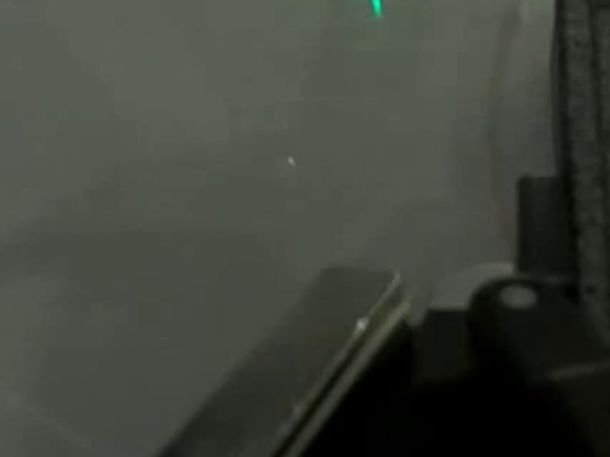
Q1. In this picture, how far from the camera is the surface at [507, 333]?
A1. 0.113 metres

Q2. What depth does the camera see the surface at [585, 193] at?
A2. 0.152 metres

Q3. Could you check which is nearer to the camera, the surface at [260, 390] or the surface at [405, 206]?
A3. The surface at [260, 390]

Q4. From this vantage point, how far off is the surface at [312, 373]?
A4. 0.110 metres

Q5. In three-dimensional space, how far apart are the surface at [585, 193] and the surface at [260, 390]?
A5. 0.066 metres

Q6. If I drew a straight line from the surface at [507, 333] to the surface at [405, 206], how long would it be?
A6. 0.083 metres

